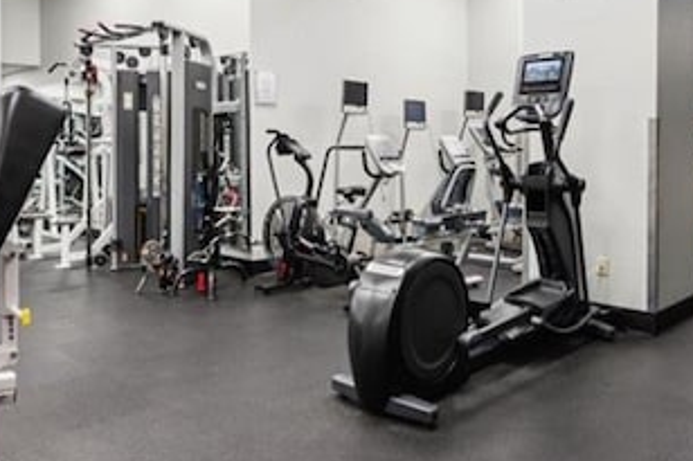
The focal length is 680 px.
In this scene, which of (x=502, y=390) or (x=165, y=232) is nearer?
(x=502, y=390)

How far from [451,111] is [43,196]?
17.7ft

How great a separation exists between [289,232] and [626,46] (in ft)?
10.00

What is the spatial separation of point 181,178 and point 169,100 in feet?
2.41

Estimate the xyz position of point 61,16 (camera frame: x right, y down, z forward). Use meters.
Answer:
(-4.29, -3.22, 9.55)

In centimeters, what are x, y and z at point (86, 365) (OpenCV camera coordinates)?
(-148, 75, 381)

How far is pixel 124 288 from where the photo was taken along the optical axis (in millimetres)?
5816

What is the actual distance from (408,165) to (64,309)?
4.87 m

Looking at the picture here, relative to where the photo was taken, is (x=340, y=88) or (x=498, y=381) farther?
(x=340, y=88)

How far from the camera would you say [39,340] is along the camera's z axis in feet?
13.9

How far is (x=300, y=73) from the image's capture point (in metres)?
7.20

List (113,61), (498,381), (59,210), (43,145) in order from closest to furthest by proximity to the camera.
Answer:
(43,145) < (498,381) < (113,61) < (59,210)

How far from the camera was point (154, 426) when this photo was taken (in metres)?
3.03

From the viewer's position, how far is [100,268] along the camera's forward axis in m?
6.73

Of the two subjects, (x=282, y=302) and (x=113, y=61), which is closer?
(x=282, y=302)

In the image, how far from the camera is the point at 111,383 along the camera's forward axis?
3541mm

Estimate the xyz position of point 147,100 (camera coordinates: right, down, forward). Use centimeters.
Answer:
(-203, -133, 660)

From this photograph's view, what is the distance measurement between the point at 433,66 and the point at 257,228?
3541mm

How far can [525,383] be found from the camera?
12.2 feet

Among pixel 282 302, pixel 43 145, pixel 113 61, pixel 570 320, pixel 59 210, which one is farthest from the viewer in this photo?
pixel 59 210

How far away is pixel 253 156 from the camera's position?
22.6ft

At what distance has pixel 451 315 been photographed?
11.4 feet

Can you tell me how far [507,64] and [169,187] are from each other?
5.07 metres
